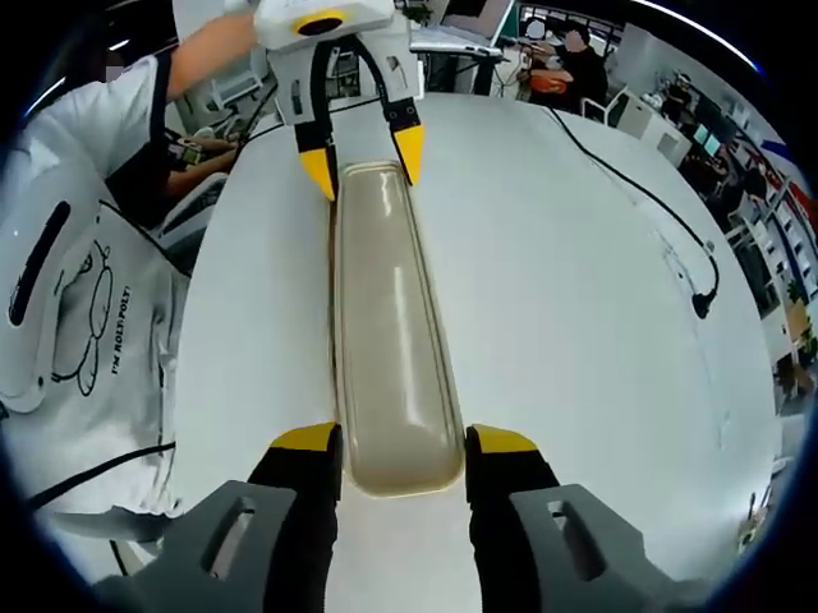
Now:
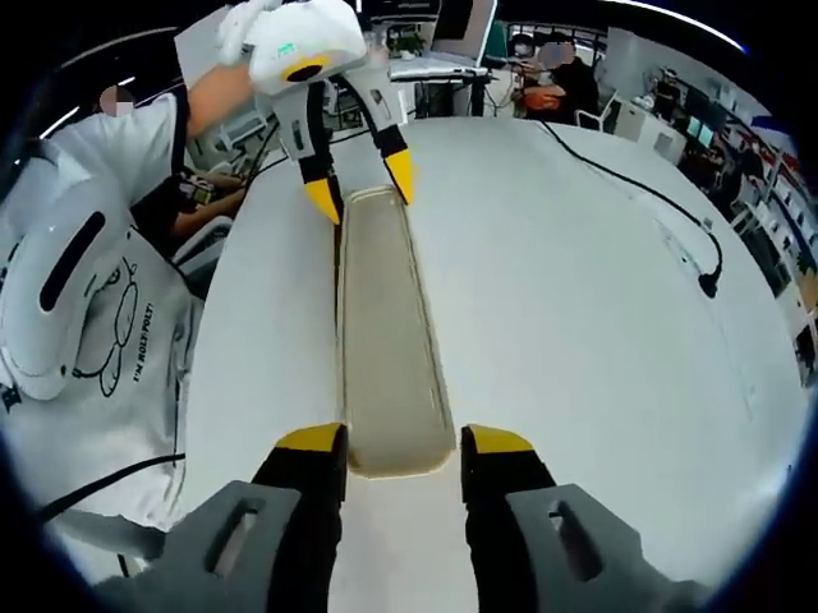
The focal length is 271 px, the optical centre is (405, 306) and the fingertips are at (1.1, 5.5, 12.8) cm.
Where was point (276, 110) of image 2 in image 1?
[276, 68]
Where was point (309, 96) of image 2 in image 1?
[316, 55]
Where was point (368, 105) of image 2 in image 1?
[383, 72]
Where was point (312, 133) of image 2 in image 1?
[313, 96]
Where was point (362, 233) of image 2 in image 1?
[359, 209]
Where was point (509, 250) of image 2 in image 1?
[512, 249]
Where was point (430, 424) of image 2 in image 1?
[437, 436]
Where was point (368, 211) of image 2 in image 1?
[366, 186]
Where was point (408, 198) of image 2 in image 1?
[413, 178]
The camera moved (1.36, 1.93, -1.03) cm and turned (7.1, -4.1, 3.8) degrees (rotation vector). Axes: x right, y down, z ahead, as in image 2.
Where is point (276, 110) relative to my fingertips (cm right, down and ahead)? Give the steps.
Match in image 1: (276, 68)
Lens distortion: too large to triangulate
Estimated depth ≈ 15.2 cm
Right of the camera ≈ -10.0 cm
Down from the camera ≈ -15.3 cm
Offset = (right, down, depth) - fingertips = (-10.0, -15.3, 15.2) - (1.1, 5.5, 12.8) = (-11.1, -20.8, 2.4) cm
Between the fingers? no
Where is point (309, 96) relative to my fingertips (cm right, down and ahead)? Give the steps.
Match in image 1: (316, 55)
Lens distortion: too large to triangulate
Estimated depth ≈ 15.1 cm
Right of the camera ≈ -7.3 cm
Down from the camera ≈ -16.1 cm
Offset = (right, down, depth) - fingertips = (-7.3, -16.1, 15.1) - (1.1, 5.5, 12.8) = (-8.4, -21.6, 2.3) cm
Between the fingers? no
